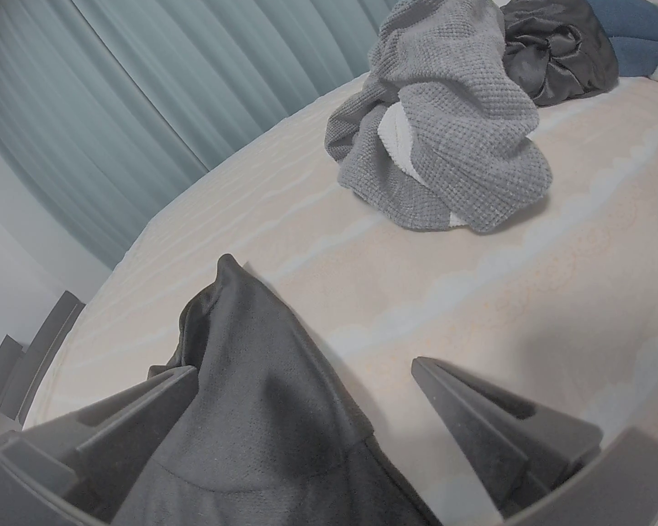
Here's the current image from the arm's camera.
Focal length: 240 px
the spot at pixel <79, 259> observed depth (cm): 144
the spot at pixel <226, 116>–the spot at pixel <79, 259> distance (cm): 193
the spot at pixel <282, 324> distance from lens (cm): 13
the spot at pixel <226, 116>/the spot at pixel <327, 309> farther from lens: spot at pixel <226, 116>
